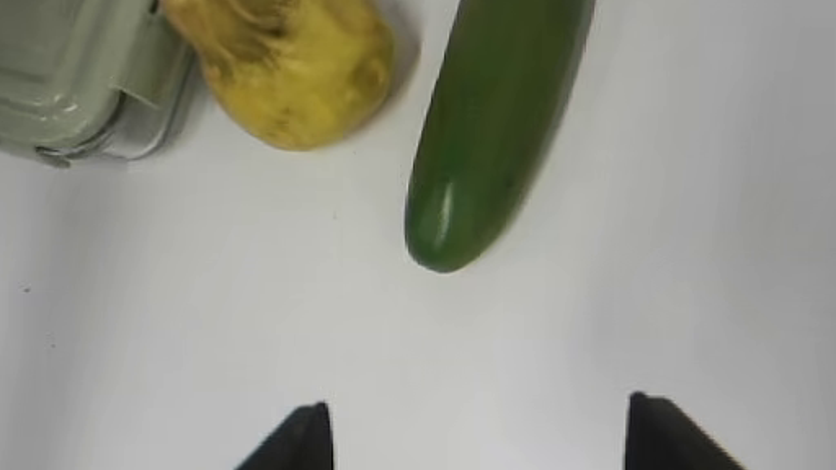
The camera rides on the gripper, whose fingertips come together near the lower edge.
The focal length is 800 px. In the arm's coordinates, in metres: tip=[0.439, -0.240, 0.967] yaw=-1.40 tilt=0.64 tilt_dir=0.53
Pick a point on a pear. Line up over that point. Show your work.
Pear: pixel (293, 59)
Spot straight below the gripper: (592, 431)
Error right in the picture ≈ -0.098 m
Error up in the picture ≈ 0.134 m
Picture right, in the arm's axes = (cos(yaw), sin(yaw)) = (cos(-1.40), sin(-1.40)) = (0.170, -0.985)
Picture up, in the arm's axes = (-sin(yaw), cos(yaw)) = (0.985, 0.170)
Move = error right × picture right + error up × picture up = -0.098 × (0.170, -0.985) + 0.134 × (0.985, 0.170) = (0.115, 0.119) m
Target = tip + move = (0.439, -0.240) + (0.115, 0.119) = (0.554, -0.121) m
Distance to move = √(0.115² + 0.119²) = 0.165 m
Lined up to begin with (within 0.02 m)? 0.165 ≥ 0.02, so no
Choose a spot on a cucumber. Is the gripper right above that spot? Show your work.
Cucumber: pixel (505, 85)
Spot straight below the gripper: (592, 431)
Error right in the picture ≈ -0.024 m
Error up in the picture ≈ 0.124 m
Picture right, in the arm's axes = (cos(yaw), sin(yaw)) = (cos(-1.40), sin(-1.40)) = (0.170, -0.985)
Picture up, in the arm's axes = (-sin(yaw), cos(yaw)) = (0.985, 0.170)
Move = error right × picture right + error up × picture up = -0.024 × (0.170, -0.985) + 0.124 × (0.985, 0.170) = (0.118, 0.045) m
Target = tip + move = (0.439, -0.240) + (0.118, 0.045) = (0.557, -0.195) m
Distance to move = √(0.118² + 0.045²) = 0.126 m
Lined up (within 0.02 m)? 0.126 ≥ 0.02, so no
